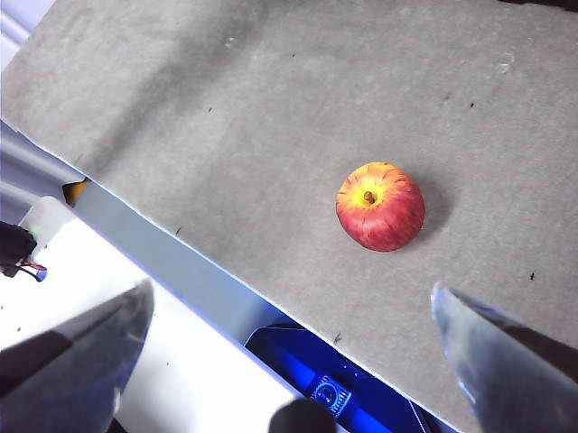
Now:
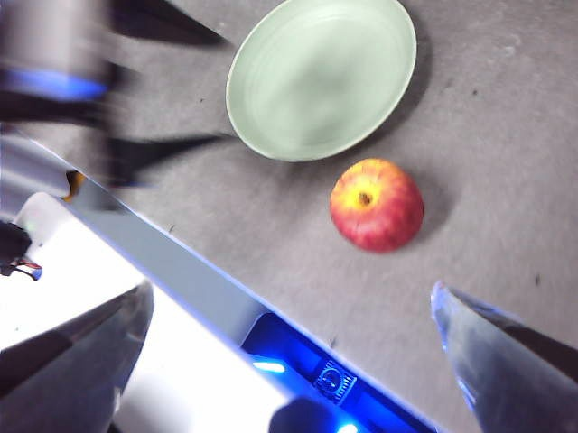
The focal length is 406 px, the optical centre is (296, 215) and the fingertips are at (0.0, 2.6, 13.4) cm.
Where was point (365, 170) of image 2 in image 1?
[370, 171]
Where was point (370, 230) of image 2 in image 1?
[375, 227]
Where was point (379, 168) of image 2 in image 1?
[384, 169]
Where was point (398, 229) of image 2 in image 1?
[402, 227]
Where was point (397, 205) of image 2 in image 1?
[401, 203]
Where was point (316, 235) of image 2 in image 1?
[321, 236]
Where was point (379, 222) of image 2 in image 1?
[384, 219]
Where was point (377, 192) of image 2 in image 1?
[382, 191]
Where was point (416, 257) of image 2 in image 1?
[417, 256]
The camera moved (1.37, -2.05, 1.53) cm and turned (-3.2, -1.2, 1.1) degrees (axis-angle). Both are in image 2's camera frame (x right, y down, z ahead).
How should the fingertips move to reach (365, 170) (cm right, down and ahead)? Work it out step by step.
Match in image 1: (370, 171)
Lens distortion: small
Corrected for the turn = (370, 171) rotated by (3.2, 1.2, -1.1) degrees = (378, 146)
Shift in y = 146 - 170 = -24 px
Pixels from centre = 146 - 215 = -69 px
Depth = (focal length × move down - pixels from centre × move ahead) / shift = (406 × (-2.05) - (-69) × 1.53) / (-24) = (-832.3 - (-105.57)) / (-24) = -726.73 / (-24) = 30.3 cm
Right of the camera = (x - centre x) × depth / focal length = (365 - 296) × 30.3 / 406 = 5.1 cm
Down from the camera = (y - centre y) × depth / focal length = (170 - 215) × 30.3 / 406 = -3.4 cm
From the fingertips = (right, down, depth) - fingertips = (5.1, -3.4, 30.3) - (0.0, 2.6, 13.4) = (5.1, -6.0, 16.9) cm
Between the fingers? no
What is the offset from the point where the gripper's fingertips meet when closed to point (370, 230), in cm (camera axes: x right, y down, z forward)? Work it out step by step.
Match in image 1: (375, 227)
Lens distortion: small
Corrected for the turn = (375, 227) rotated by (3.2, 1.2, -1.1) degrees = (384, 203)
Shift in y = 203 - 230 = -27 px
Pixels from centre = 203 - 215 = -12 px
Depth = (focal length × move down - pixels from centre × move ahead) / shift = (406 × (-2.05) - (-12) × 1.53) / (-27) = (-832.3 - (-18.36)) / (-27) = -813.94 / (-27) = 30.1 cm
Right of the camera = (x - centre x) × depth / focal length = (370 - 296) × 30.1 / 406 = 5.5 cm
Down from the camera = (y - centre y) × depth / focal length = (230 - 215) × 30.1 / 406 = 1.1 cm
From the fingertips = (right, down, depth) - fingertips = (5.5, 1.1, 30.1) - (0.0, 2.6, 13.4) = (5.5, -1.5, 16.7) cm
Between the fingers? no
